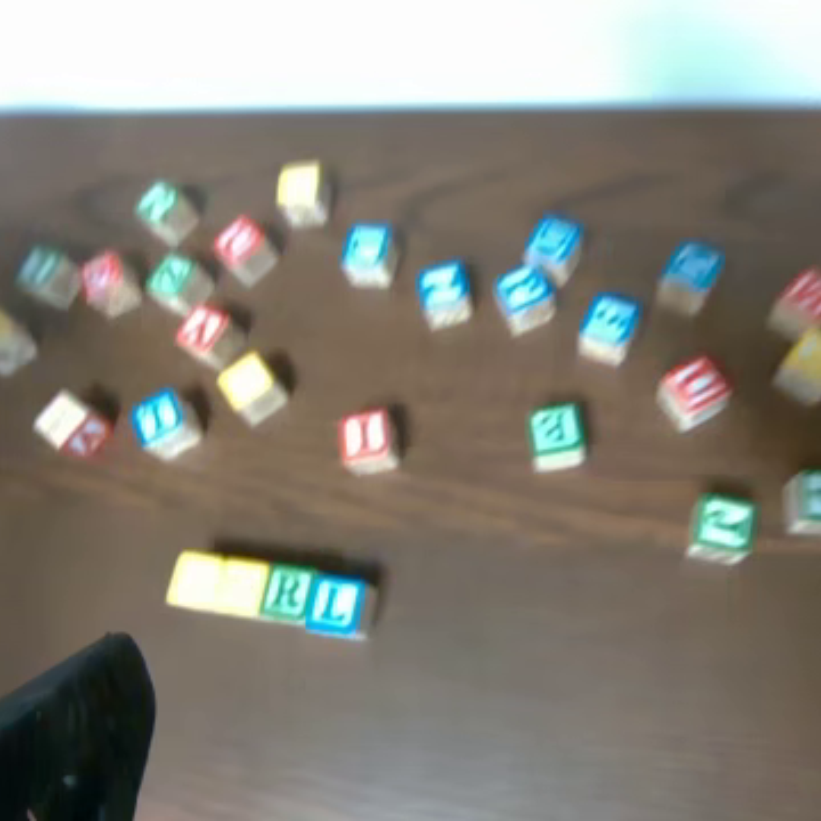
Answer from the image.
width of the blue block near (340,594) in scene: 3.4 centimeters
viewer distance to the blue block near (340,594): 43.3 centimeters
